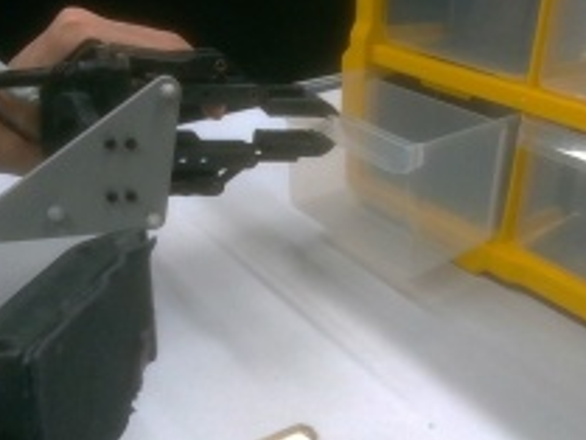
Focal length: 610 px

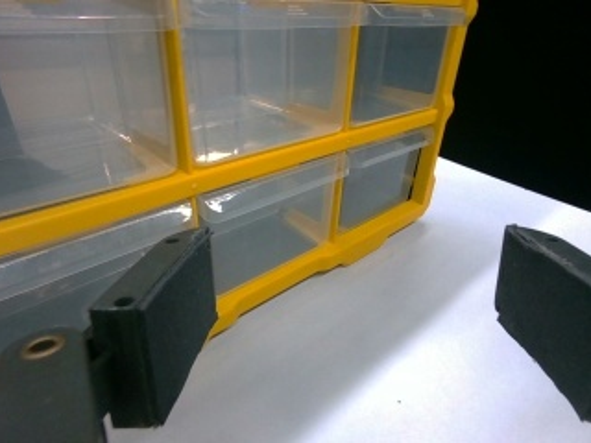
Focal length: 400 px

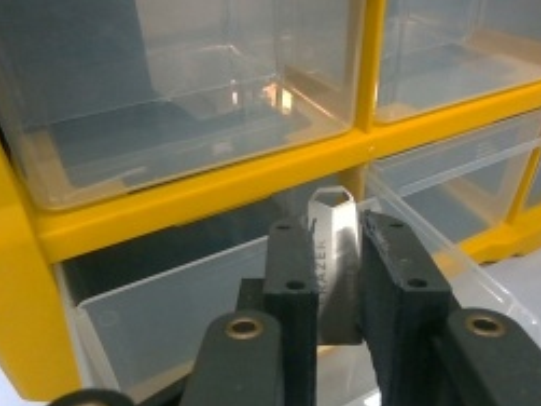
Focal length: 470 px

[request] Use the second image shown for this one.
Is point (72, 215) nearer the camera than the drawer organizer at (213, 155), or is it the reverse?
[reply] point (72, 215)
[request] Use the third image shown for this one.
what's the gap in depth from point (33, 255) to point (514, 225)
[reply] ~0.142 metres
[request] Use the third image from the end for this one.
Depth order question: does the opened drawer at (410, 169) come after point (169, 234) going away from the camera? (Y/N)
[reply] N
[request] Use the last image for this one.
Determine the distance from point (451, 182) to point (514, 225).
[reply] ~0.074 metres
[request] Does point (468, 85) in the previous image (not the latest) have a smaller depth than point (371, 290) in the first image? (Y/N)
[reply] N
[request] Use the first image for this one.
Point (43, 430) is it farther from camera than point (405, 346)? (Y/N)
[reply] N
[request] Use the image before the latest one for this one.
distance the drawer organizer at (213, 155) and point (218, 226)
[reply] ~0.045 metres
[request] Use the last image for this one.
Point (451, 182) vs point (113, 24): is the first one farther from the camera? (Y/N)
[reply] Y
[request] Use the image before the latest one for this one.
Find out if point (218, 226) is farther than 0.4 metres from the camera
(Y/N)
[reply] N
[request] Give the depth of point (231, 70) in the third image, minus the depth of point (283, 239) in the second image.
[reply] -0.143 metres
